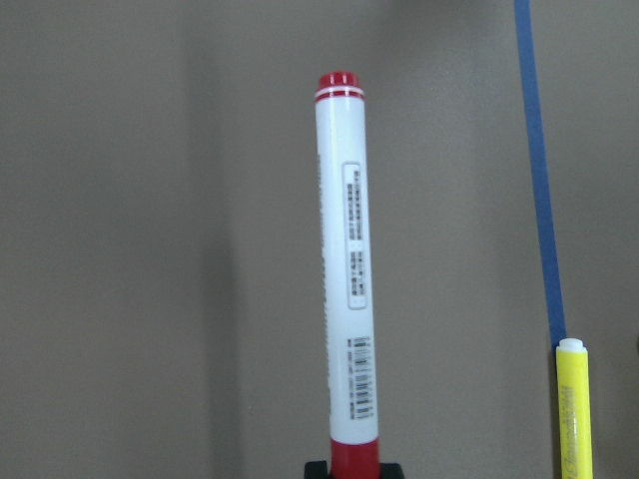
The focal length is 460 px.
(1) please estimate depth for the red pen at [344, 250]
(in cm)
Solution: ~13.3 centimeters.
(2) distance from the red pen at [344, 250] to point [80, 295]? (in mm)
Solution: ~166 millimeters.
